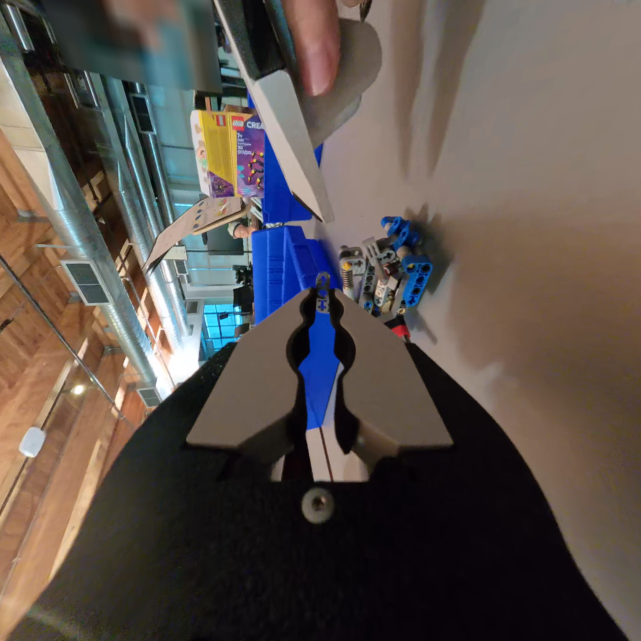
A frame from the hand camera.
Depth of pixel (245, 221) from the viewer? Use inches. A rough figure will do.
About 165 in.
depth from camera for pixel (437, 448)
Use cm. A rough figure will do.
About 6 cm.
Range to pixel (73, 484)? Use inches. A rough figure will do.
About 138 in.
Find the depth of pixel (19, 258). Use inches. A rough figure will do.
About 110 in.
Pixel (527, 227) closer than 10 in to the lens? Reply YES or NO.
YES.
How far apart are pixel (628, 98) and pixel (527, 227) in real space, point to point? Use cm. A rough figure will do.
About 4 cm.
